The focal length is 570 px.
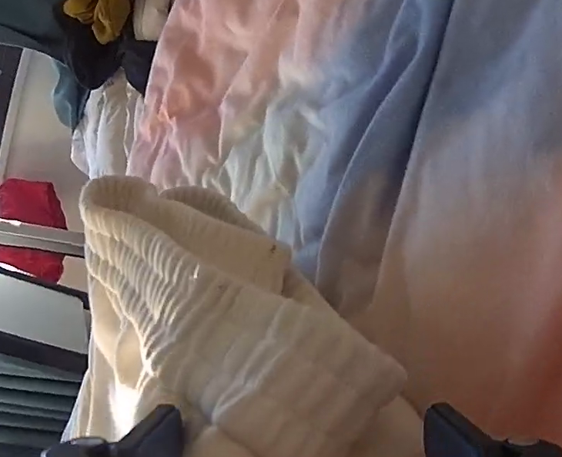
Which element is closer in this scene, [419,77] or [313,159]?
[419,77]

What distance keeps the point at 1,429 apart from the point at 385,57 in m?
1.899

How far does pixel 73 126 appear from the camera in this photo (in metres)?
1.336

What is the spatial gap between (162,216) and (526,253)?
127mm

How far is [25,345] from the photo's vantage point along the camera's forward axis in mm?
976

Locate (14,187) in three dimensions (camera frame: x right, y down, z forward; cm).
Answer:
(-73.5, -12.4, 146.7)

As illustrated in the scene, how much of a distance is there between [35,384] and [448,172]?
1.768 m

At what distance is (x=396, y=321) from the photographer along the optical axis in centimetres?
21.6

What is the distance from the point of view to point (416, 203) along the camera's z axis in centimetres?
21.8

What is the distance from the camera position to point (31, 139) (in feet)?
4.960

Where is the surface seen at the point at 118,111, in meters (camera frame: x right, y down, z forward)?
(-0.333, -0.244, 1.134)

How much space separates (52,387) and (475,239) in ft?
5.835

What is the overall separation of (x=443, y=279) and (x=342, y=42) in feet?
0.523

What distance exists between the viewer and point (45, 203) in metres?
1.480

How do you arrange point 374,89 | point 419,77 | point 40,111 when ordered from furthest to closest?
point 40,111 > point 374,89 > point 419,77

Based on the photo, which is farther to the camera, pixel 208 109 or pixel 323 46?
pixel 208 109

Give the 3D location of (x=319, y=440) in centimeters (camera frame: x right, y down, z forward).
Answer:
(0.9, 5.2, 13.4)

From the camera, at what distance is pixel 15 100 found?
146.6cm

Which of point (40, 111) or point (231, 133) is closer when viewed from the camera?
point (231, 133)

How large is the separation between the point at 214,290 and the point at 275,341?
0.091 ft

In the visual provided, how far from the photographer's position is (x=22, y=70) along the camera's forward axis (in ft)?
4.743

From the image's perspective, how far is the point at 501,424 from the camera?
15.8cm

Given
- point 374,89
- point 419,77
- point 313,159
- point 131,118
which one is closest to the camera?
point 419,77
